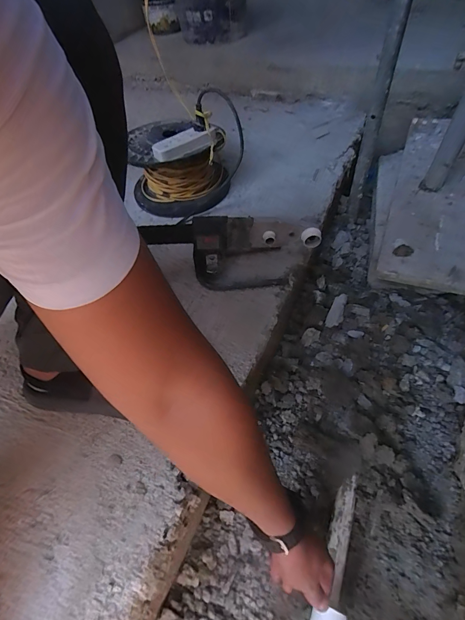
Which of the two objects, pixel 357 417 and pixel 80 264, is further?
pixel 357 417

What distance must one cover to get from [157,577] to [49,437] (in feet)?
0.80

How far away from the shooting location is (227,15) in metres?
1.25

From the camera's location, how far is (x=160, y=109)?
1.41m

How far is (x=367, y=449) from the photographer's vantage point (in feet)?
1.81

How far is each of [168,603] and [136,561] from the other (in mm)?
135

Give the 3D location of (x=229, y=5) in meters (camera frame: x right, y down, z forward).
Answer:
(-0.010, -1.104, 1.221)

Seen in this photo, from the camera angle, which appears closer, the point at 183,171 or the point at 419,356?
the point at 419,356

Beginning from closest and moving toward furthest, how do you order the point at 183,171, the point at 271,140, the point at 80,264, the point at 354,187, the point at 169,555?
1. the point at 80,264
2. the point at 169,555
3. the point at 183,171
4. the point at 354,187
5. the point at 271,140

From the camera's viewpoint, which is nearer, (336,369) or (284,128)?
(336,369)

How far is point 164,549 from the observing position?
1.325 feet

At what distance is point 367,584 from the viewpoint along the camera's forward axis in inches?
19.76

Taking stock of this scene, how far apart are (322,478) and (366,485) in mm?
71

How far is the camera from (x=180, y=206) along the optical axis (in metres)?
0.80

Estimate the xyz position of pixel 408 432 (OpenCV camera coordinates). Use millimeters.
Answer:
(312, 218, 598)

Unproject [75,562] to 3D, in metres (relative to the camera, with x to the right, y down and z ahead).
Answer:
(-0.186, 0.299, 0.398)

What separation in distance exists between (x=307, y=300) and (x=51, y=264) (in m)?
0.63

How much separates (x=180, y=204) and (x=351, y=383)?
548 mm

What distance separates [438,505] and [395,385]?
0.19 meters

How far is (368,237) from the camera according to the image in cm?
90.2

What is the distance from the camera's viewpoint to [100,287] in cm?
19.9

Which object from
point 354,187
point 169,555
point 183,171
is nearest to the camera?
point 169,555

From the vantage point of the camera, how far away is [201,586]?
19.38 inches
